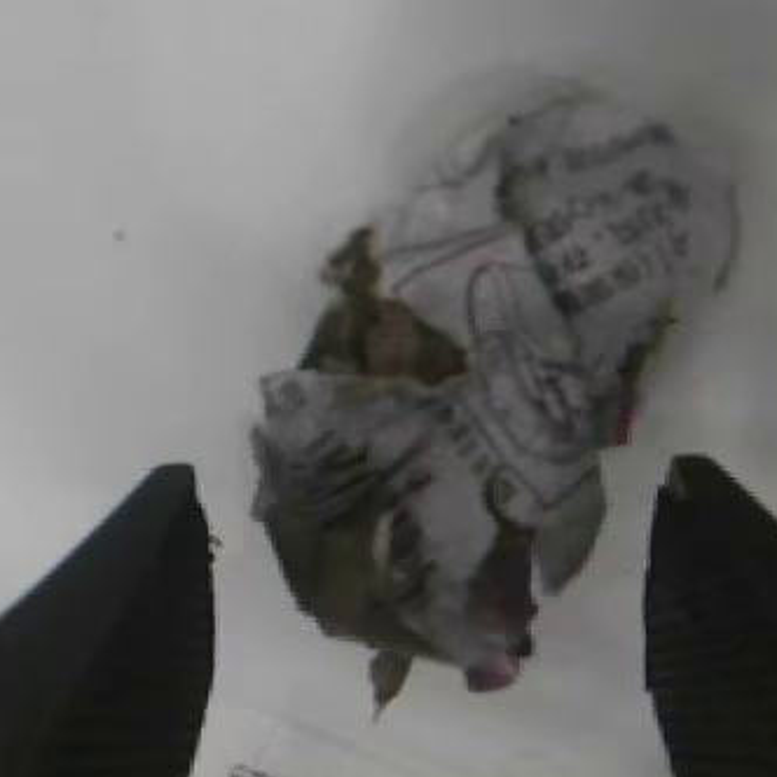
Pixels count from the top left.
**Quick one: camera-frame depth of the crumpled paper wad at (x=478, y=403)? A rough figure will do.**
~0.11 meters

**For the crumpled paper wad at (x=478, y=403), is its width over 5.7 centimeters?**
no

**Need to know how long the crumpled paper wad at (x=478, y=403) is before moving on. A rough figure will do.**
~0.06 meters

